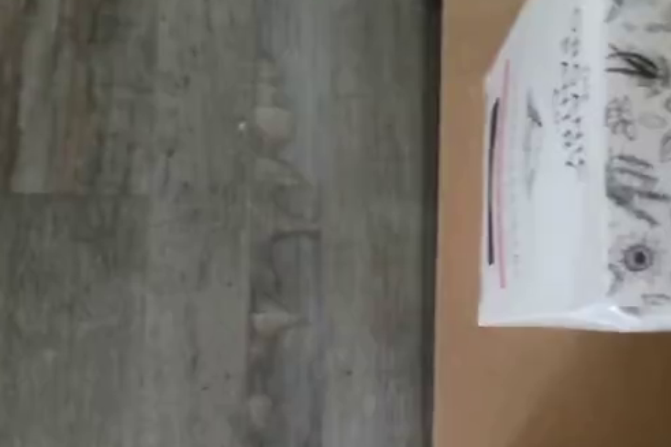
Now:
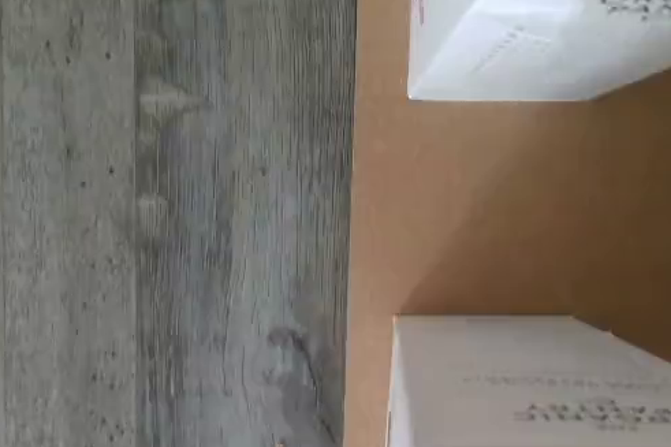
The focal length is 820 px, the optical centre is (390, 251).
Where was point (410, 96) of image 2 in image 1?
[480, 324]
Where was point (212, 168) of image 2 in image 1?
[308, 373]
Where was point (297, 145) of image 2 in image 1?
[376, 352]
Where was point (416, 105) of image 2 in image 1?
[483, 331]
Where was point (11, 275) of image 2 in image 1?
out of view
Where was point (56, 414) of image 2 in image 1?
out of view
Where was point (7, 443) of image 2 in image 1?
out of view
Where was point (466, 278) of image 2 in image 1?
out of view
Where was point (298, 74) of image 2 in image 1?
[377, 296]
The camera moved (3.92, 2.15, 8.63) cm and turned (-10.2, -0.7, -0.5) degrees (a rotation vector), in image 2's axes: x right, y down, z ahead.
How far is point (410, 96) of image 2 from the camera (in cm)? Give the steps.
Same point in image 1: (480, 324)
Lens distortion: small
Without the rotation = (480, 324) rotated by (10.2, 0.7, 0.5) degrees = (490, 178)
Disparity in y = 178 - 96 = 82 px
Pixels from centre = 178 - 251 = -73 px
Depth = (focal length × move down - pixels from centre × move ahead) / disparity = (820 × 2.15 - (-73) × 8.63) / 82 = (1763 - (-629.99)) / 82 = 2392.99 / 82 = 29.2 cm
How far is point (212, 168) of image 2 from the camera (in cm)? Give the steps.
Same point in image 1: (308, 373)
Lens distortion: small
Without the rotation = (308, 373) rotated by (10.2, 0.7, 0.5) degrees = (319, 225)
Disparity in x = 319 - 212 = 107 px
Pixels from centre = 319 - 390 = -71 px
Depth = (focal length × move right - pixels from centre × move ahead) / disparity = (820 × 3.92 - (-71) × 8.63) / 107 = (3214.4 - (-612.73)) / 107 = 3827.13 / 107 = 35.8 cm
